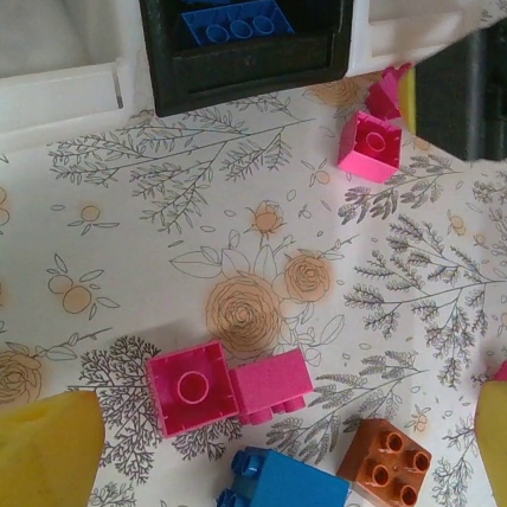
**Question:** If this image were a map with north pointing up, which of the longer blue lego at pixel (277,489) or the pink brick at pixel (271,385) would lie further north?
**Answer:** the pink brick

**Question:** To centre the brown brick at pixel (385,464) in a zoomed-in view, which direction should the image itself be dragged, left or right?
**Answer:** left

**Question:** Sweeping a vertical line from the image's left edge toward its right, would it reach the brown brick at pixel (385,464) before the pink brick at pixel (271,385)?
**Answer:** no

